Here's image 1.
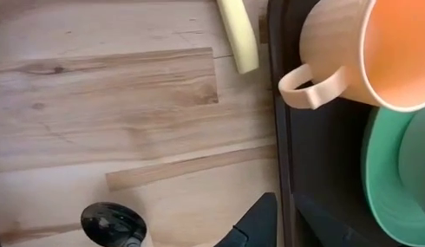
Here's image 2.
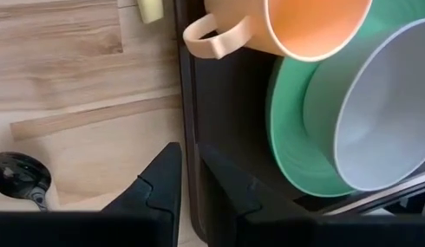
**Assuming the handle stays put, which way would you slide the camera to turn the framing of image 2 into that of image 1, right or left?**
left

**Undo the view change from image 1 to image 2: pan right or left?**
left

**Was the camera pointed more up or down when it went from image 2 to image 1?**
up

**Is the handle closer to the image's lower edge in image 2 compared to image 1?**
no

